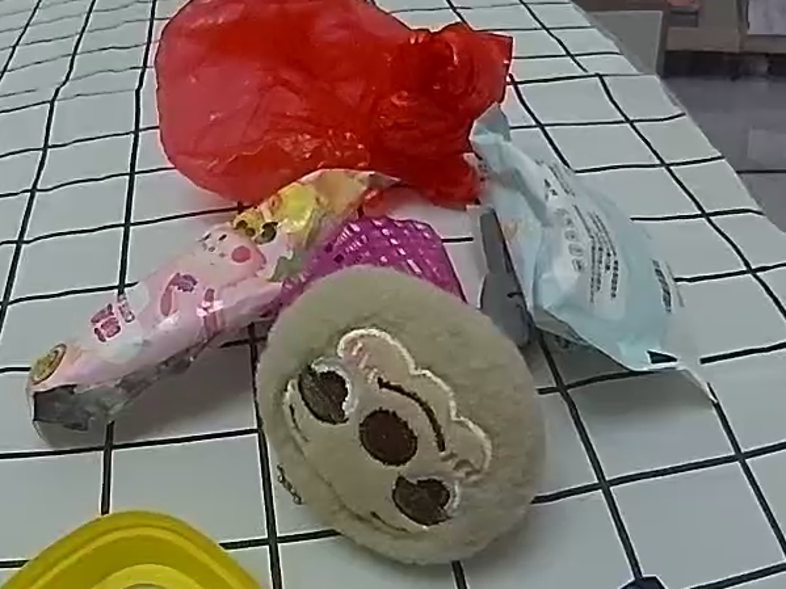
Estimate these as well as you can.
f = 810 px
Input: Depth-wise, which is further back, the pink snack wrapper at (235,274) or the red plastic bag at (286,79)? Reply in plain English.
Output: Looking at the pink snack wrapper at (235,274) and the red plastic bag at (286,79), the one further back is the red plastic bag.
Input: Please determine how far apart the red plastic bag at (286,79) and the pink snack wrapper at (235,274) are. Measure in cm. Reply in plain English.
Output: Straight-line distance, the red plastic bag at (286,79) to the pink snack wrapper at (235,274): 10.0 cm.
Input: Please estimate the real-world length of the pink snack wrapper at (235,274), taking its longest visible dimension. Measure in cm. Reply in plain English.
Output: The overall length of the pink snack wrapper at (235,274) works out to 11.7 cm.
